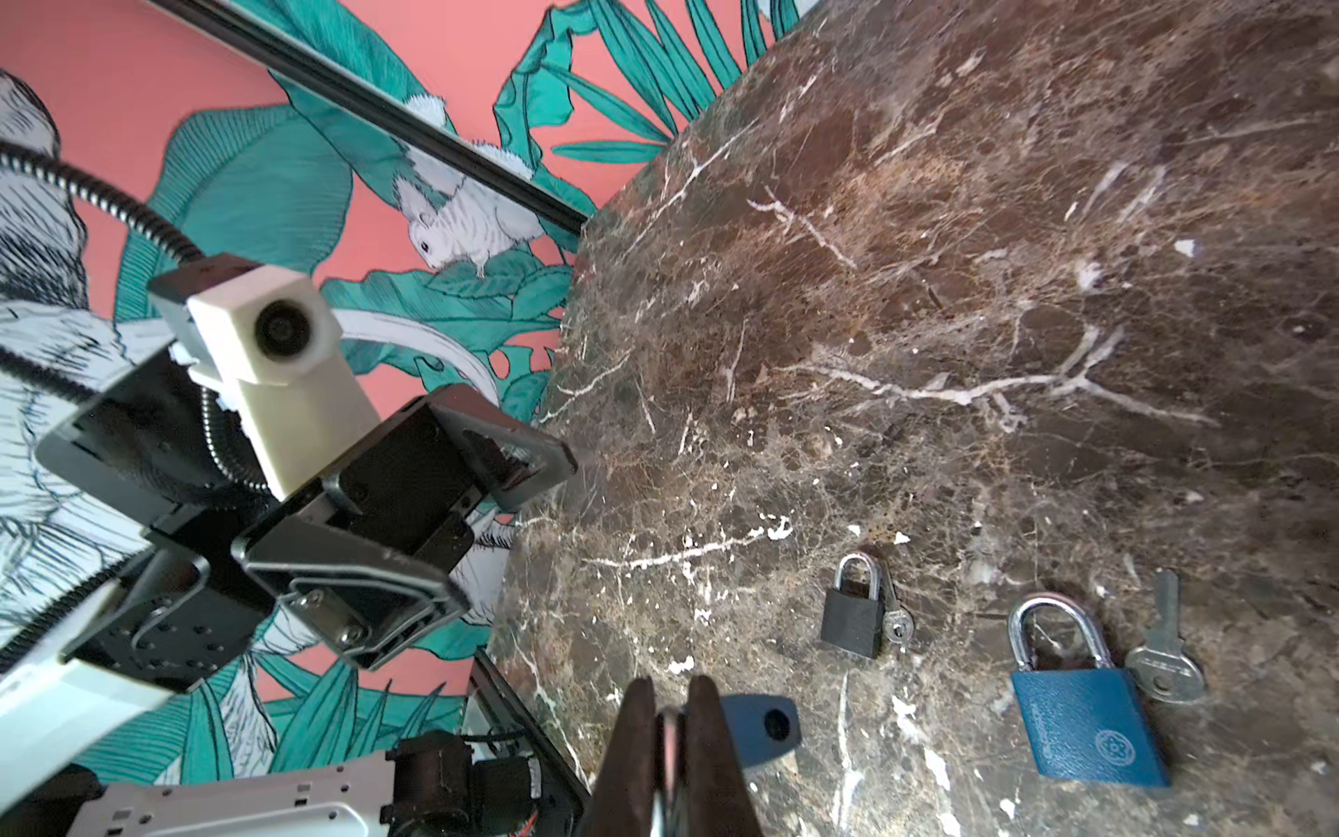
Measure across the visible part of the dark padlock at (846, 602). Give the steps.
Actual size ≈ 3.1 cm
Edge pixels: (826, 599), (883, 608)
Size in the image = √((883 − 826)² + (608 − 599)²) = 58 px
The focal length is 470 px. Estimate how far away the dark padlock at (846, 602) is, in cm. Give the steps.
Distance from the camera = focal length × actual size / size in the image = 470 × 3.1 / 58 = 25.1 cm
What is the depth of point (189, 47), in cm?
60.4
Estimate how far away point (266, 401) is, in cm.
17.7
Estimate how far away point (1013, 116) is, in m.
0.263
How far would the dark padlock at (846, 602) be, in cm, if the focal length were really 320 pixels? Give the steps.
Distance from the camera = focal length × actual size / size in the image = 320 × 3.1 / 58 = 17.1 cm
